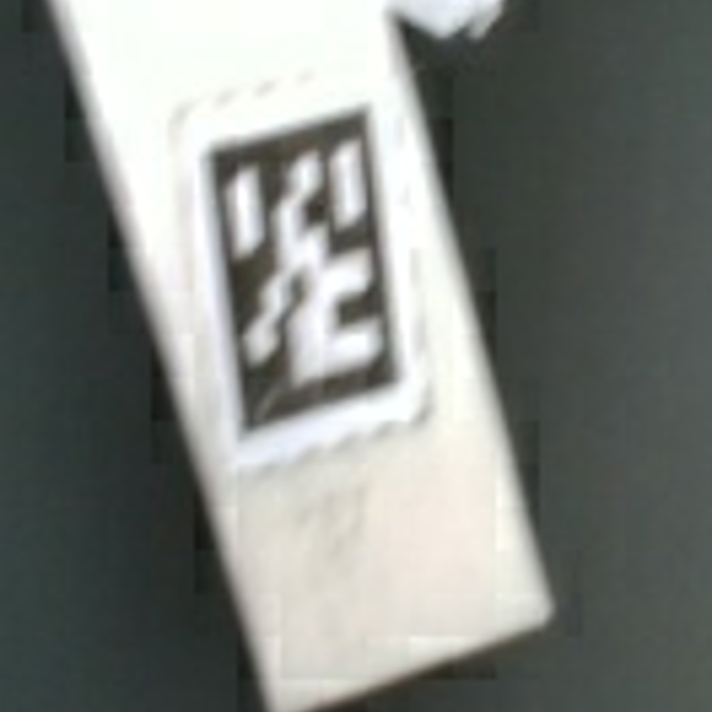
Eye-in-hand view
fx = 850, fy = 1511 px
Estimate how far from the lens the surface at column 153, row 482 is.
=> 13.7 centimetres
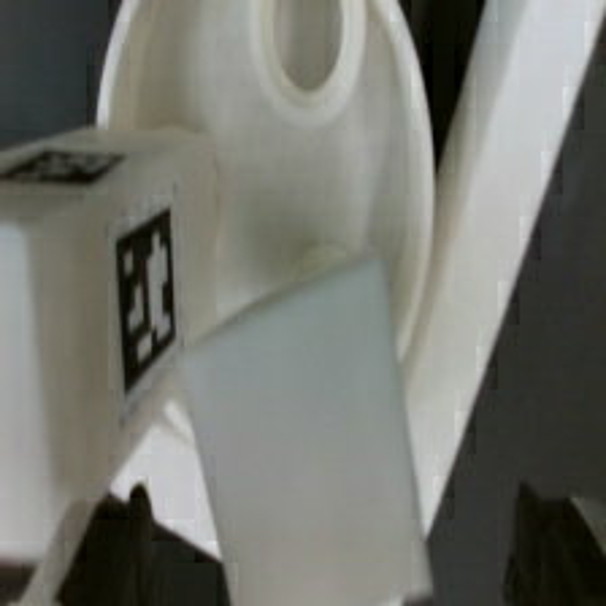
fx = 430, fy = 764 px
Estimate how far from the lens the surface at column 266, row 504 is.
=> 8.1 centimetres
